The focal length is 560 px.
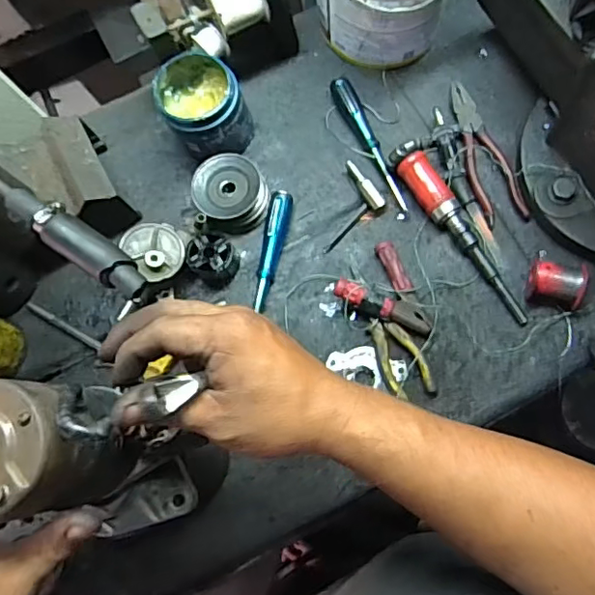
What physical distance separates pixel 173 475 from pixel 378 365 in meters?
0.24

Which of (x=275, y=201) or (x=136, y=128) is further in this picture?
(x=136, y=128)

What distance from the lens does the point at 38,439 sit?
32.8 cm

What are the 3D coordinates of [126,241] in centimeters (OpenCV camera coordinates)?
(-17.9, -6.2, 62.9)

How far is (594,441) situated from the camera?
1291 mm

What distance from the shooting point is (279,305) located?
659 millimetres

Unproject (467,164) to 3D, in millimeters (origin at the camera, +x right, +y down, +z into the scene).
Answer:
(208, -161, 646)

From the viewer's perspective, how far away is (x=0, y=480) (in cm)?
32.5

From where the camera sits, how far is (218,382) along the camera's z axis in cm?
33.1

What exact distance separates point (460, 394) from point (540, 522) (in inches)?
11.34

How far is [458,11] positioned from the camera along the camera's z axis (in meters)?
0.70

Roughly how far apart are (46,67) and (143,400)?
3.579 ft

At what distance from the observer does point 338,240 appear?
0.67 meters

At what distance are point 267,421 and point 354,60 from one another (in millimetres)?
530

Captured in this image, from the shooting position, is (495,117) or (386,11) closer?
(386,11)

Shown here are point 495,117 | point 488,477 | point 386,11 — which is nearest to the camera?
point 488,477

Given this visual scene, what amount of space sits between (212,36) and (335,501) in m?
0.54

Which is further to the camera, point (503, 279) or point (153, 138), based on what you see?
point (153, 138)

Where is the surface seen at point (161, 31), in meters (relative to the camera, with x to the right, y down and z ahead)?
(-0.139, -0.284, 0.603)

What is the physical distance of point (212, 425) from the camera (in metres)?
0.33

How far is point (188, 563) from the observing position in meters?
0.59

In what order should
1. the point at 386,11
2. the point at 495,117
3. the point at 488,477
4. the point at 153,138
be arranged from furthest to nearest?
1. the point at 153,138
2. the point at 495,117
3. the point at 386,11
4. the point at 488,477

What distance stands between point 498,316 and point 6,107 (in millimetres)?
759
